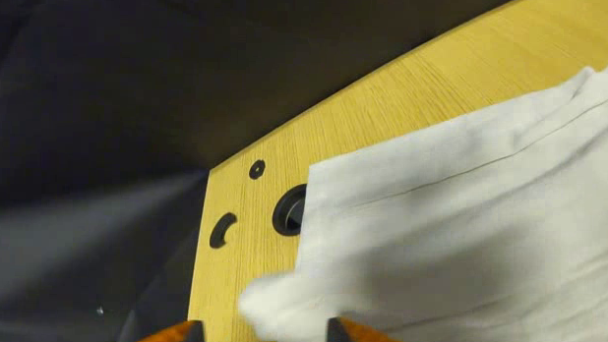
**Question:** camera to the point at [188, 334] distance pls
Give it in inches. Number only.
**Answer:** 4.8

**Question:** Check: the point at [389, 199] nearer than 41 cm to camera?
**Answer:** Yes.

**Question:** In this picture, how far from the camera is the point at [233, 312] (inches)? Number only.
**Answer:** 9.1

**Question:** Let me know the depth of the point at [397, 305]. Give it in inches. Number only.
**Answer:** 6.2

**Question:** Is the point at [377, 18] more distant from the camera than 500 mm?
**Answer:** No.

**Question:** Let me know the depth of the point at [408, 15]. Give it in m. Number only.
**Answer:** 0.249

